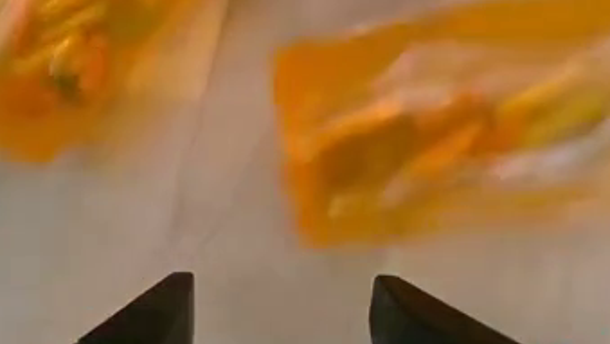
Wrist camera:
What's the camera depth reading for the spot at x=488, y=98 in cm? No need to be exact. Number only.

12

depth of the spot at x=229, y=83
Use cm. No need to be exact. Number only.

13

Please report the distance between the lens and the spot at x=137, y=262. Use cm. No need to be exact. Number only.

13

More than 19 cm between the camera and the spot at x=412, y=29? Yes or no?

No.

